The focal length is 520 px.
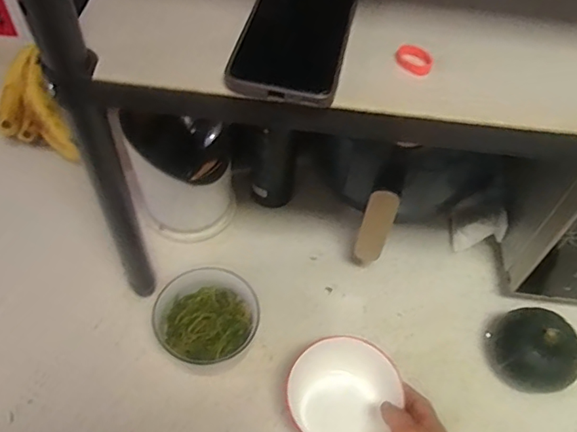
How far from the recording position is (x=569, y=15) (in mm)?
455

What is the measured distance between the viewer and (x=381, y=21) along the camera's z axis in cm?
42.0

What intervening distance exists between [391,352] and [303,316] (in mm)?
109

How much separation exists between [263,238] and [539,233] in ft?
1.07

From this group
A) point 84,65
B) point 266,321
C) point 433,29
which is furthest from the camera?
point 266,321

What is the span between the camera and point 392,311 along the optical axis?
63.8 cm

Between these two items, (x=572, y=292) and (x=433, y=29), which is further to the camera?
(x=572, y=292)

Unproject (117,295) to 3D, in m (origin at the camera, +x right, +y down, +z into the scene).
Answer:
(-0.205, 0.095, 0.620)

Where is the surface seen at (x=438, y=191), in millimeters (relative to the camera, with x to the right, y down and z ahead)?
(188, -31, 647)

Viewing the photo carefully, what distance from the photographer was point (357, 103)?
362 millimetres

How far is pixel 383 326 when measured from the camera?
62.5cm

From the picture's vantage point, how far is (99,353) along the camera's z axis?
573mm

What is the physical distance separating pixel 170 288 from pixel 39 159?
33.0cm

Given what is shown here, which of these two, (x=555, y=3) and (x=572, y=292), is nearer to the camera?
(x=555, y=3)

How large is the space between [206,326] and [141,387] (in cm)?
9.4

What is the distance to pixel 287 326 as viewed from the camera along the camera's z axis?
61.2cm

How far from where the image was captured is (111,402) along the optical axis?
544 mm

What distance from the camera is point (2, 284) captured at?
0.62 metres

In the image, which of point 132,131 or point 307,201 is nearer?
point 132,131

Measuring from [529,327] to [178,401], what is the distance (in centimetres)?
38.5

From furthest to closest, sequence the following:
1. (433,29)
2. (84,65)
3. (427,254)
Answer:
(427,254) → (433,29) → (84,65)

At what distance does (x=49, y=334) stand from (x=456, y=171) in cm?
50.5

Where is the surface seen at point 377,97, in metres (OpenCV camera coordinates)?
(0.063, -0.084, 0.367)
